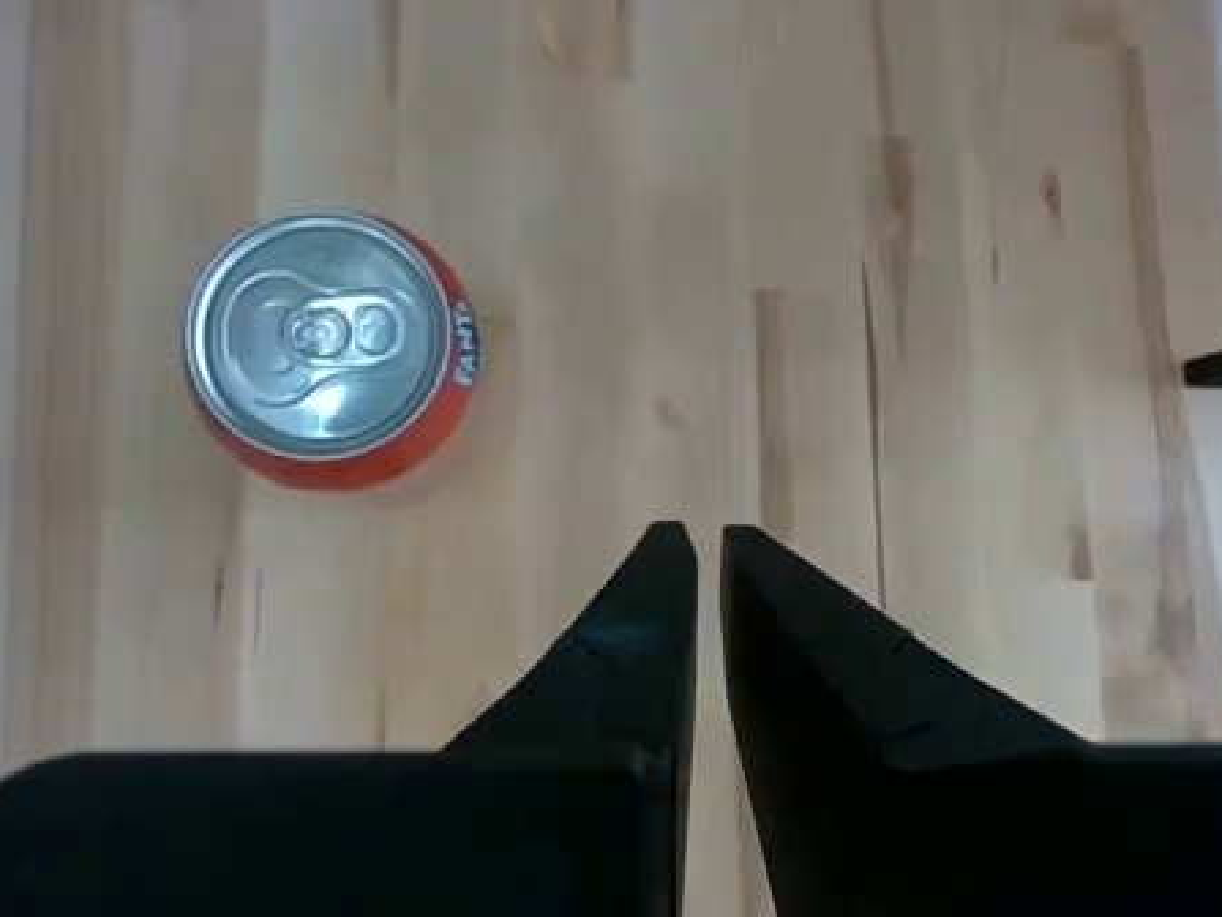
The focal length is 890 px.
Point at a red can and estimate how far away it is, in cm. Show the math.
Position in the image: (334, 347)
Opposite edges: (186, 349), (478, 349)
Apparent size = 478 - 186 = 292 px
True size: about 6.0 cm
Depth = focal length * true size / apparent size = 890 * 6.0 / 292 = 18.3 cm
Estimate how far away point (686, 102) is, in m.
0.34
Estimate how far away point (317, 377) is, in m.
0.18
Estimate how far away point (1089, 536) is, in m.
0.34
